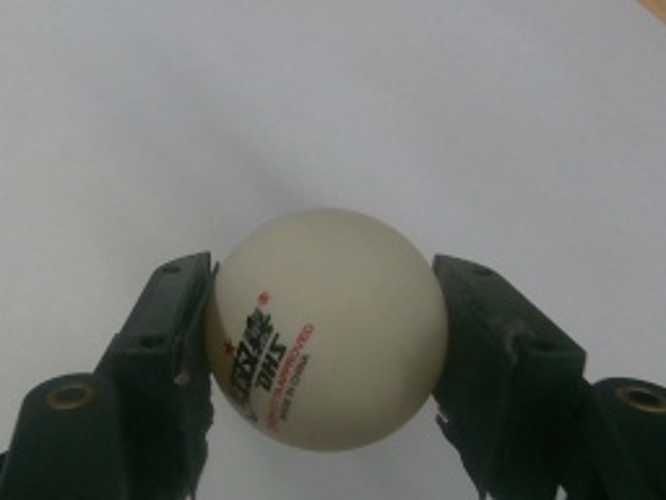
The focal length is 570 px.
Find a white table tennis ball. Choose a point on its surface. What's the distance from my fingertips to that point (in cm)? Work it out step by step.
Where the fingertips would meet: pixel (309, 303), depth ≈ 11.2 cm
White table tennis ball: pixel (323, 321), depth ≈ 7.8 cm
Ahead = object depth - fingertip depth = 7.8 - 11.2 = -3.4 cm
Right of the fingertips ≈ -0.1 cm
Down from the fingertips ≈ 0.1 cm
Straight-line distance = sqrt(ahead^2 + right^2 + down^2) = sqrt((-3.4)^2 + (-0.1)^2 + 0.1^2) = 3.4 cm
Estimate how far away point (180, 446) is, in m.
0.08
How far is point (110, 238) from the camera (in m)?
0.24
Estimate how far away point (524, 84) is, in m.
0.29
